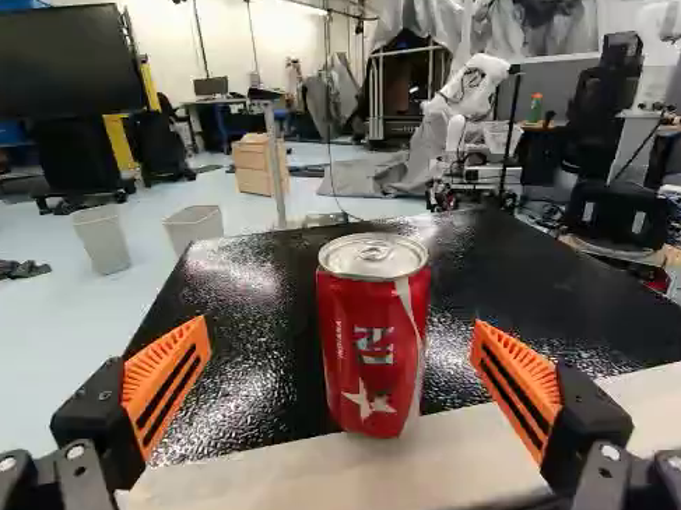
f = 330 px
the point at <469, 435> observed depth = 18.7 centimeters
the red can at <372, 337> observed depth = 15.4 centimeters
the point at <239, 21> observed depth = 646.9 centimeters
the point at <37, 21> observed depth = 271.0 centimeters
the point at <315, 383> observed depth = 23.0 centimeters
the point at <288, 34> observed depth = 726.7 centimeters
